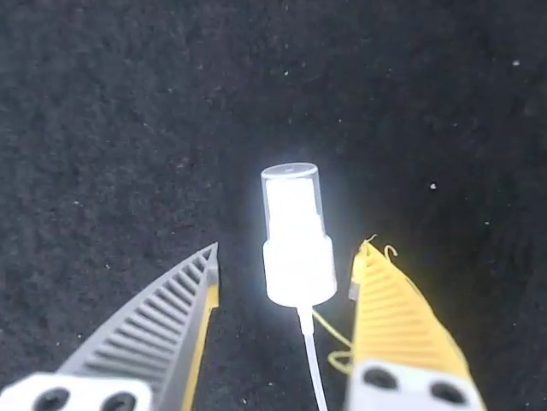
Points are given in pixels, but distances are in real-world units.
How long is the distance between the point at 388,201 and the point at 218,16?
81mm

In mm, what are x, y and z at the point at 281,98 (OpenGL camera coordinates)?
(6, 32, -124)

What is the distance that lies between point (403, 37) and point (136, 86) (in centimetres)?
8.4

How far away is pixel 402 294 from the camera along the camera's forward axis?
0.359 feet

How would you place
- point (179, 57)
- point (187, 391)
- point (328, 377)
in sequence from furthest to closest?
1. point (328, 377)
2. point (179, 57)
3. point (187, 391)

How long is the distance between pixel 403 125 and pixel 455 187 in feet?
0.10

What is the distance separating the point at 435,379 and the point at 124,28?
0.12 metres

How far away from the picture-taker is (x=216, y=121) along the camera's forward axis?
0.411 ft

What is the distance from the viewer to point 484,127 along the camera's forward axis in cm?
12.8

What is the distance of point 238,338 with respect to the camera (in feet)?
0.49

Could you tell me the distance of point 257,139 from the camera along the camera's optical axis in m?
0.13

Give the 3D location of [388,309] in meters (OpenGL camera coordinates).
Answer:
(0.033, -0.029, -0.105)

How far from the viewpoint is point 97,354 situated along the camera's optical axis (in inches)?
3.30

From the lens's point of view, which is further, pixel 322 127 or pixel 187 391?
pixel 322 127

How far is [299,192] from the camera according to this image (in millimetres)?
114

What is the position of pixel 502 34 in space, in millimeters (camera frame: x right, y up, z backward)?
(74, 51, -120)

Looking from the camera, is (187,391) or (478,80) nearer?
(187,391)

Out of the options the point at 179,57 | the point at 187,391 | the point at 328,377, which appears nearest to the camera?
the point at 187,391

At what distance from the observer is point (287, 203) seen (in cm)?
11.4

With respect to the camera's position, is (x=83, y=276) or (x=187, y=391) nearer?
(x=187, y=391)

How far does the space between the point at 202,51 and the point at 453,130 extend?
0.278 ft

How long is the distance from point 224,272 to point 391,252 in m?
0.06

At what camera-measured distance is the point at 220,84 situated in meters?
0.12
